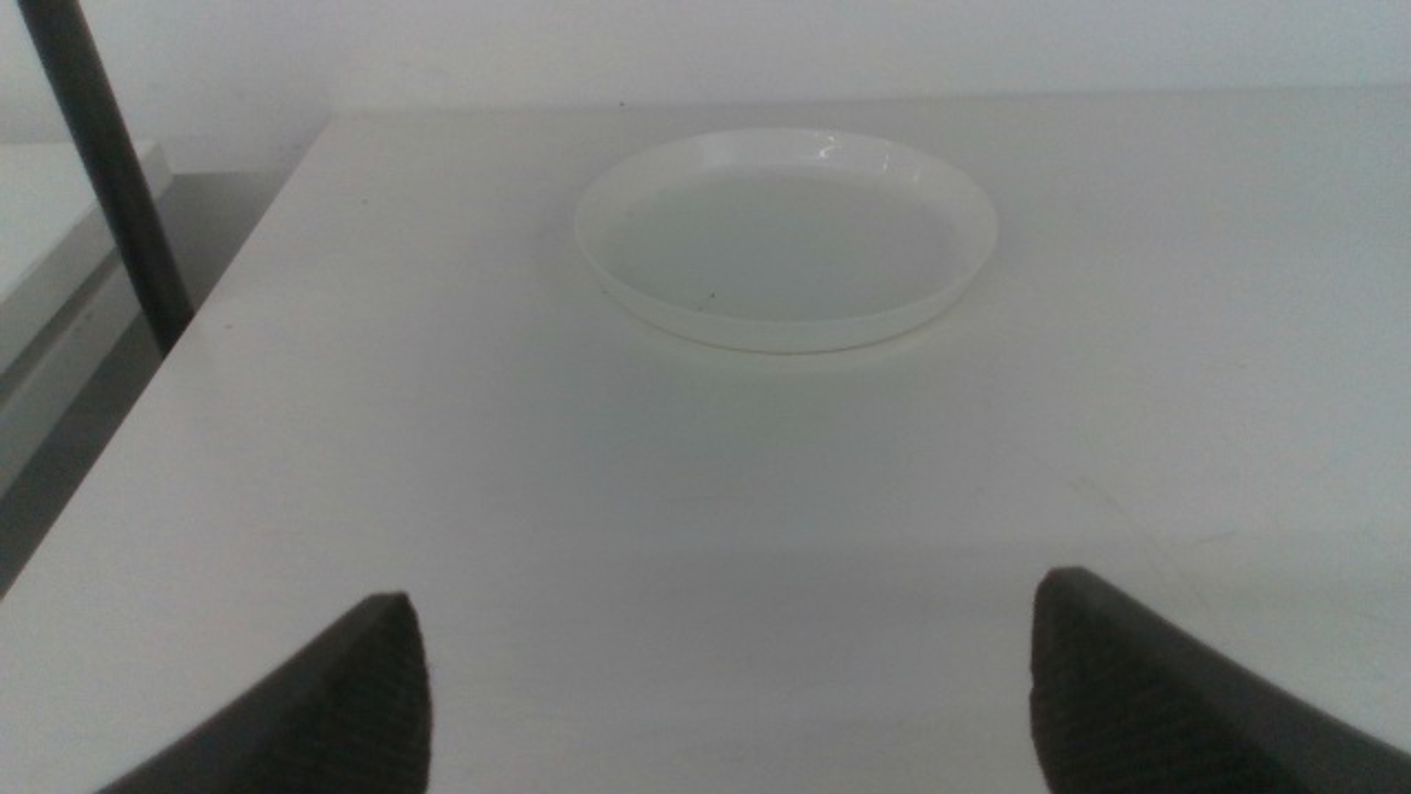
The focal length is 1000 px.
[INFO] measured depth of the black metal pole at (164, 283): 41.1 cm
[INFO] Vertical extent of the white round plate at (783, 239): 1.7 cm
